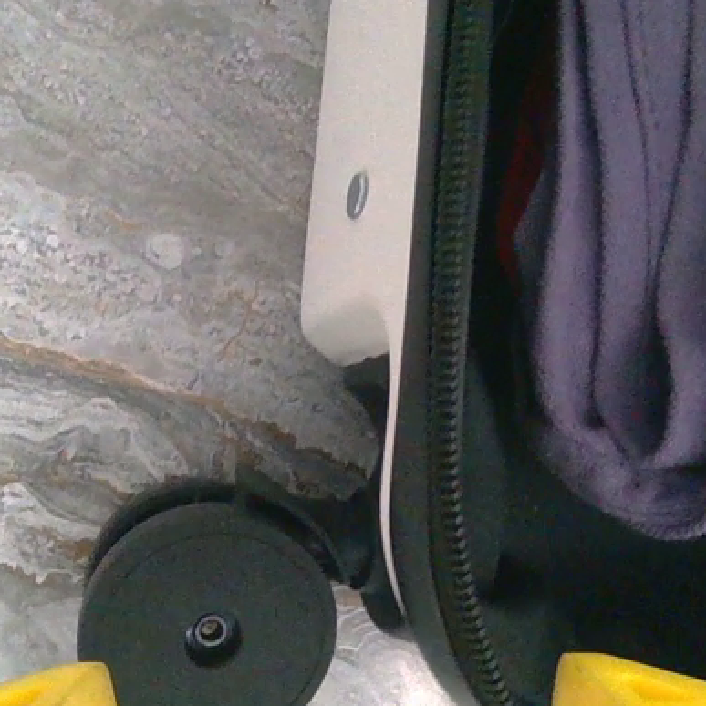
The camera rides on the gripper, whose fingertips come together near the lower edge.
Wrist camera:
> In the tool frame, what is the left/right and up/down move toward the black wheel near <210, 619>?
left: 0.026 meters / down: 0.036 meters
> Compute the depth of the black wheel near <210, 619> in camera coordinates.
0.161 meters
